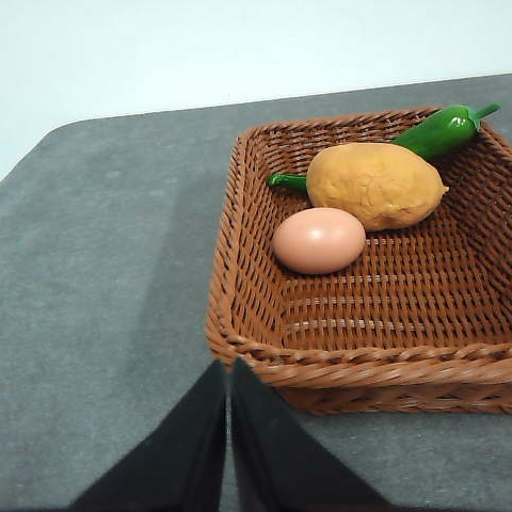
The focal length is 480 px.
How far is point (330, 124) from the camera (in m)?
0.423
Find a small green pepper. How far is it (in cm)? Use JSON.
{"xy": [453, 125], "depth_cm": 35.9}
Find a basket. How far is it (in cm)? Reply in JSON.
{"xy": [442, 320], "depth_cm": 27.9}
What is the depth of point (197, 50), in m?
0.657
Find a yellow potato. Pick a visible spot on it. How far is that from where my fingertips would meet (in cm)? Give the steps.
Where the fingertips would meet: at (232, 372), depth ≈ 12.3 cm
Yellow potato: at (383, 184), depth ≈ 32.0 cm
Forward = object depth − fingertip depth = 32.0 − 12.3 = 19.7 cm
Right of the fingertips ≈ 10.1 cm
Down from the fingertips ≈ -7.8 cm
Total distance = √(forward² + right² + down²) = √(19.7² + 10.1² + (-7.8)²) = 23.5 cm
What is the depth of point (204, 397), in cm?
10.0
